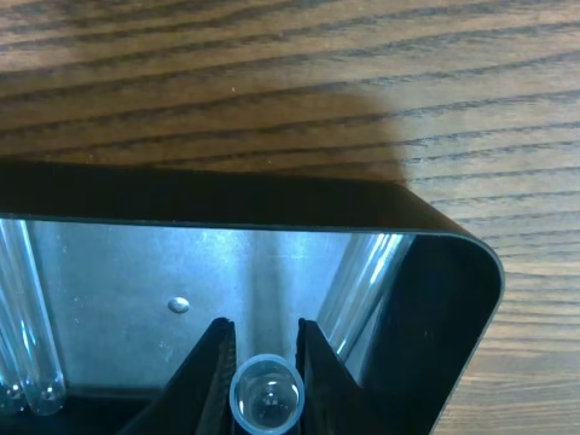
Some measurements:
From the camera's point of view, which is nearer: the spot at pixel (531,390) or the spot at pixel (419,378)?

the spot at pixel (419,378)

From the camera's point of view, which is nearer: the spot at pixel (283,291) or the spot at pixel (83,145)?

the spot at pixel (83,145)

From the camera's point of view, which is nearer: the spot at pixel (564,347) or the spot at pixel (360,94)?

the spot at pixel (360,94)

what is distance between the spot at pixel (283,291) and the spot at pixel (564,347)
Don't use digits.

fourteen centimetres

